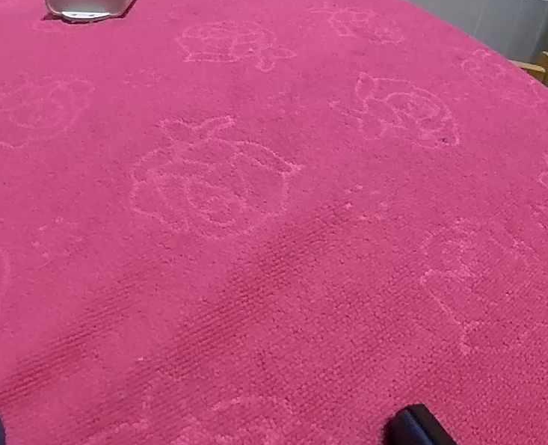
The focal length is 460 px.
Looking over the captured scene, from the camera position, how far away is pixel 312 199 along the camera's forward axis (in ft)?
0.540

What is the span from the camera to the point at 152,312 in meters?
0.125

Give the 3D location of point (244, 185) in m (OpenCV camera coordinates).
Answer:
(-0.011, -0.013, 0.165)

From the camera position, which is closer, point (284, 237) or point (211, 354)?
point (211, 354)

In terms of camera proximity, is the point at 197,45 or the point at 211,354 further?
the point at 197,45

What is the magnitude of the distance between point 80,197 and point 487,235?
0.496 feet

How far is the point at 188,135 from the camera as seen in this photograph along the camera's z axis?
18.2 cm

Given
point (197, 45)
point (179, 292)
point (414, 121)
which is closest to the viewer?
point (179, 292)

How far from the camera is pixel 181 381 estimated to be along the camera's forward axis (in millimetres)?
113

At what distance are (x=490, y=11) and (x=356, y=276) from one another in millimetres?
884

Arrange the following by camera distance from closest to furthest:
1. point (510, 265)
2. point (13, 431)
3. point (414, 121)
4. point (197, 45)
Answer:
point (13, 431) < point (510, 265) < point (414, 121) < point (197, 45)

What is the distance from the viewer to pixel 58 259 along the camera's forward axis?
5.24 inches

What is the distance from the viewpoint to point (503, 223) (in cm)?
17.1

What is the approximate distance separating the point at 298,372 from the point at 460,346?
53mm

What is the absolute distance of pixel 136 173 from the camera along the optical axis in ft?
0.535

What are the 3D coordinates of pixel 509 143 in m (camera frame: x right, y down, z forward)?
(0.121, -0.042, 0.213)

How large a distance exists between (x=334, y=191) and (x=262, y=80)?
0.262 ft

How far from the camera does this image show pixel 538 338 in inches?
5.38

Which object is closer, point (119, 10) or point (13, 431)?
point (13, 431)

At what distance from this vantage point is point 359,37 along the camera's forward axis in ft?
0.884

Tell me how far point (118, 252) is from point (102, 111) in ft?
0.268

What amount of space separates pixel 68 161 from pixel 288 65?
0.405ft

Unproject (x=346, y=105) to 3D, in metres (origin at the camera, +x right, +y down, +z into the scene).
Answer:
(0.035, -0.054, 0.210)
